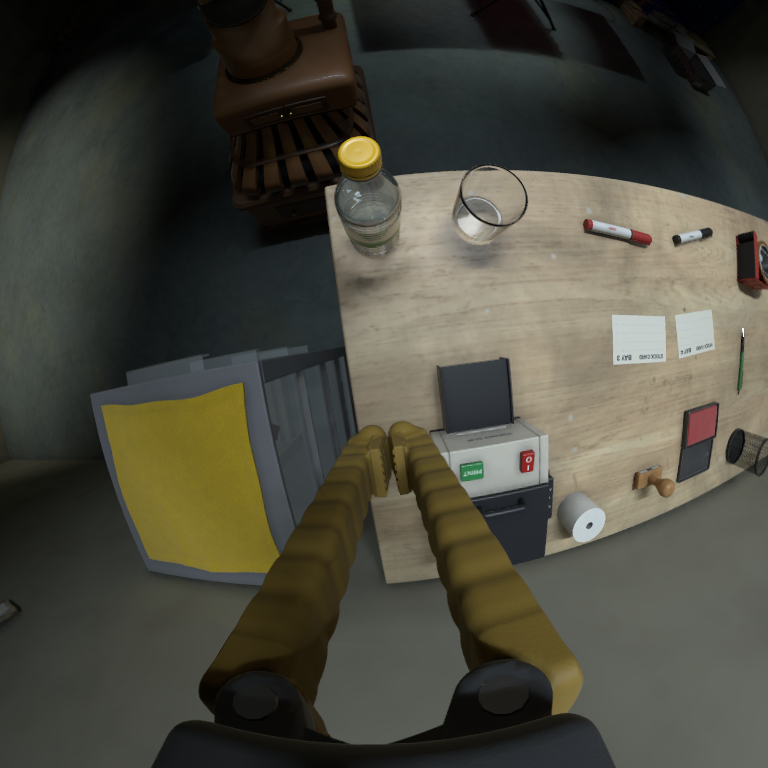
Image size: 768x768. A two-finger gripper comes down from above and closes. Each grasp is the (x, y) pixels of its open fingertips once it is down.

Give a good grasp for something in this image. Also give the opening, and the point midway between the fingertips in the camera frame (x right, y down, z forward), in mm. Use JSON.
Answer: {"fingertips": [[448, 201], [503, 239]], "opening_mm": 90, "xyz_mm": [125, -221, 397]}

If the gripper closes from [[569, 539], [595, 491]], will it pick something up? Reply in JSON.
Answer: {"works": true}

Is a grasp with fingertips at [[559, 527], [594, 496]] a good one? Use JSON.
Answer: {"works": true}

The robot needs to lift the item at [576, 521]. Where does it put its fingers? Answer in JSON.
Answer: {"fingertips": [[561, 534], [597, 496]]}

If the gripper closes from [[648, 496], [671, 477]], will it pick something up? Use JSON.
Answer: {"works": true}

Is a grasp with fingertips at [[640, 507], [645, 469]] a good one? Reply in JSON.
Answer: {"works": false, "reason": "misses"}

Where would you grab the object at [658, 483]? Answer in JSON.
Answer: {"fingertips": [[657, 501], [663, 464]]}

